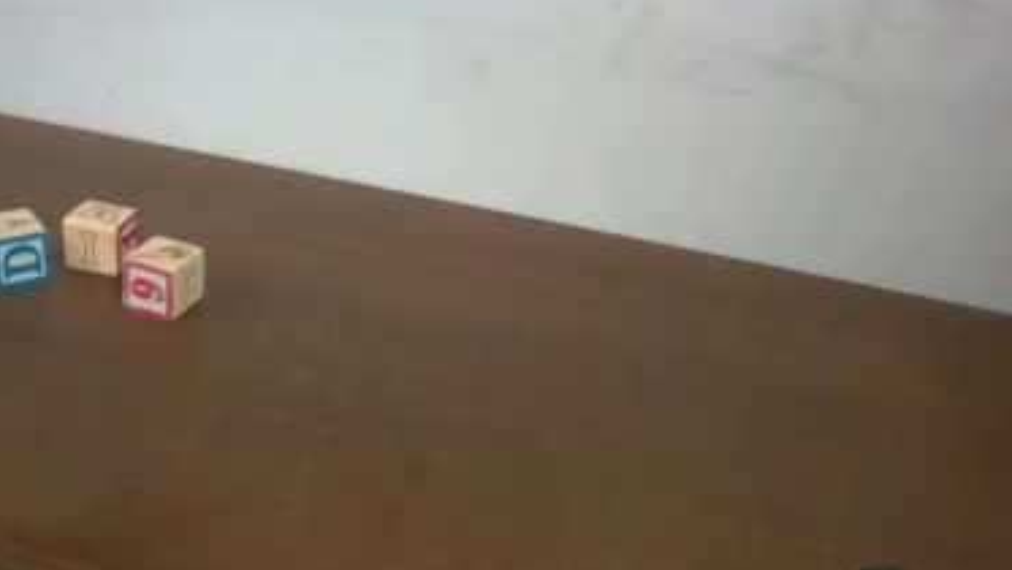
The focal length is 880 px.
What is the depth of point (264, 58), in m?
0.623
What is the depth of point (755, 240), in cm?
61.6
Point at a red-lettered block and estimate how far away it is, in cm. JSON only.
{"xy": [164, 270], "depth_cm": 44.5}
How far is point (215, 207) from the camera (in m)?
0.583
